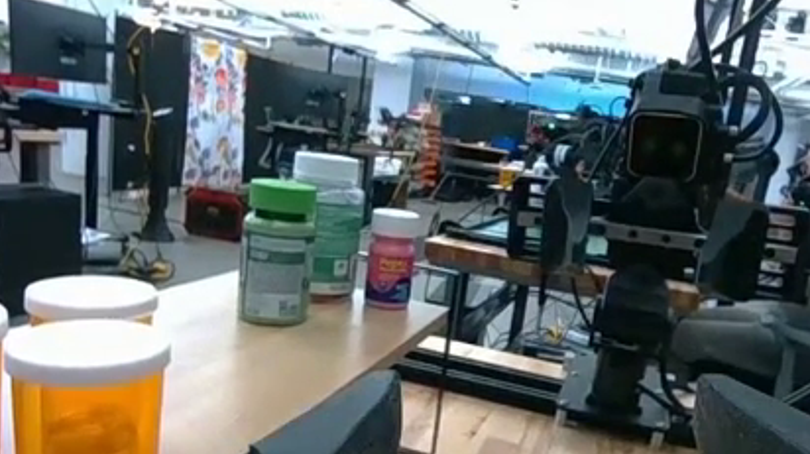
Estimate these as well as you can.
1. A point further along the ray from the white cap located at (69, 354) past the pink bottle located at (396, 223) lies on which side of the pink bottle located at (396, 223), left or right?
right
2. Starting a slow downward pan at the top of the picture, which would a viewer see before the other: the white cap located at (69, 354) or the pink bottle located at (396, 223)?
the pink bottle
3. In a mirrored copy of this image, which would be further left, the pink bottle located at (396, 223) or the white cap located at (69, 354)?
the pink bottle
4. Dragging both straight at the camera, does the pink bottle located at (396, 223) reach it after the white cap located at (69, 354)?
yes
5. If you read the image row by row starting at the top edge, which of the pink bottle located at (396, 223) or the white cap located at (69, 354) comes up first?
the pink bottle
